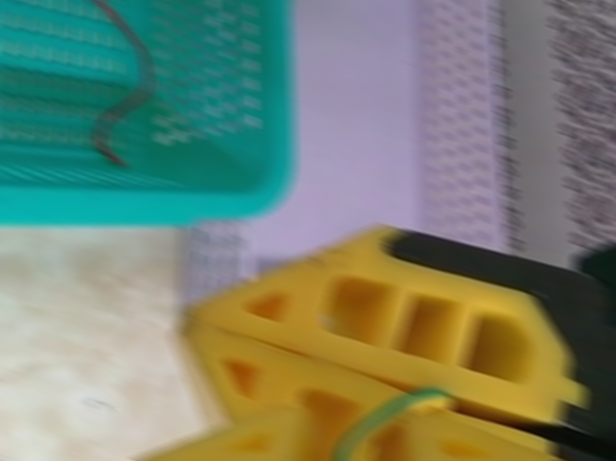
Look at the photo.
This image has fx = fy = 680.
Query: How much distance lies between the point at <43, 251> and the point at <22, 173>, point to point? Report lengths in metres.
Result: 0.076 m
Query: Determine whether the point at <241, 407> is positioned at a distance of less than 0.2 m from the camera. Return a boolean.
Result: true
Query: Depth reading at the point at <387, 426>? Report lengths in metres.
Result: 0.102 m
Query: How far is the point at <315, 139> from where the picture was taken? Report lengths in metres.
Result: 0.519 m
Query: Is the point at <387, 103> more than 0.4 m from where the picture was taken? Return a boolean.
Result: true
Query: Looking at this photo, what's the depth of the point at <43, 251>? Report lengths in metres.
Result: 0.382 m
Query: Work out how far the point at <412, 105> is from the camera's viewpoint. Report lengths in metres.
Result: 0.600 m
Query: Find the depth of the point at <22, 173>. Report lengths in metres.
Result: 0.318 m
